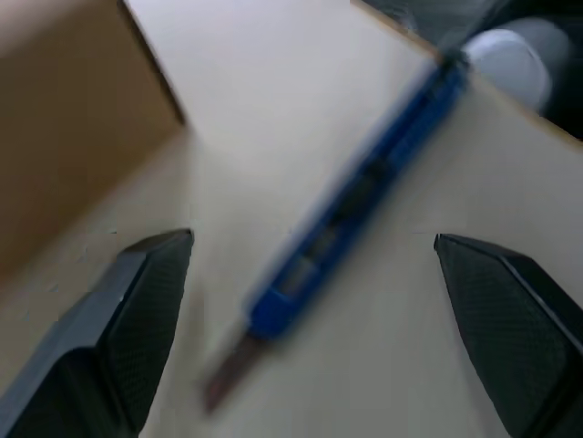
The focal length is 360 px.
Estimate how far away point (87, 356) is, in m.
0.06
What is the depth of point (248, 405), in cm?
9.7
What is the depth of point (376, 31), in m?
0.17
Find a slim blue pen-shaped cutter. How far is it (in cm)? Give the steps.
Position in the image: (290, 289)
Opposite edges: (315, 219), (351, 246)
Apparent size = √((351 − 315)² + (246 − 219)²) = 45 px
Real size ≈ 1.4 cm
Depth = focal length × real size ÷ apparent size = 360 × 1.4 ÷ 45 = 11.2 cm
